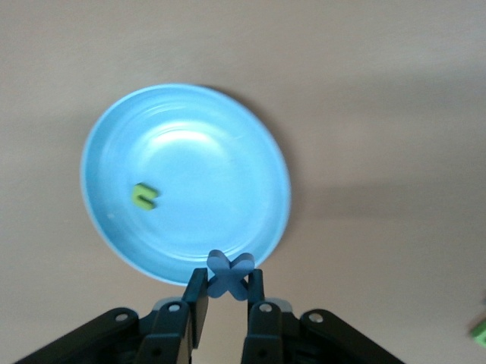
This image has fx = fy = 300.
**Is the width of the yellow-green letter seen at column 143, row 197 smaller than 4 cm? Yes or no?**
Yes

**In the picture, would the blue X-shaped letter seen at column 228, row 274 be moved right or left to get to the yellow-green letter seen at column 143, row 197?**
Left

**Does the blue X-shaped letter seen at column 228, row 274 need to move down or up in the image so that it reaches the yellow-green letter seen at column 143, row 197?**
Up

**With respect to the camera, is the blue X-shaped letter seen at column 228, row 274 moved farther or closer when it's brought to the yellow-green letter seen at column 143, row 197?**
Farther

